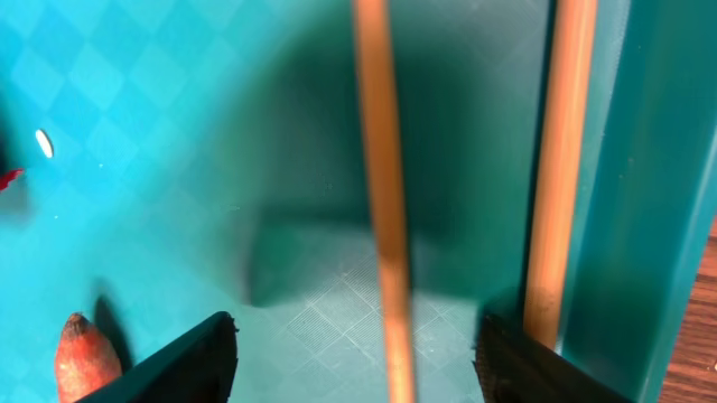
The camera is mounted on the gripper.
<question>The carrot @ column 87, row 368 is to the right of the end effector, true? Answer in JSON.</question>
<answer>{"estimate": false}</answer>
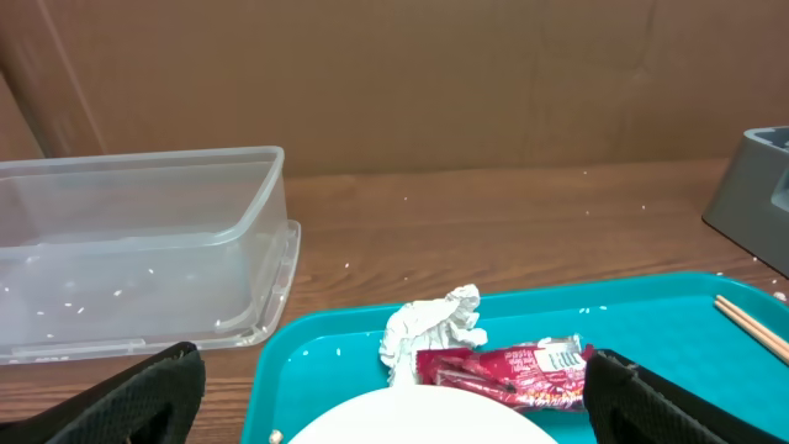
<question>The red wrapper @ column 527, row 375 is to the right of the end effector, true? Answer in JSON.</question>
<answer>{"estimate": true}</answer>
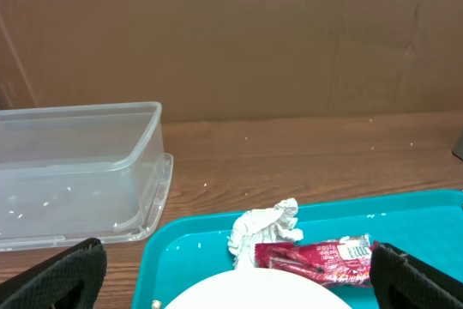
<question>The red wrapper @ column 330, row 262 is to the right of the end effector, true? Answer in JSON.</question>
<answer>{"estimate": true}</answer>
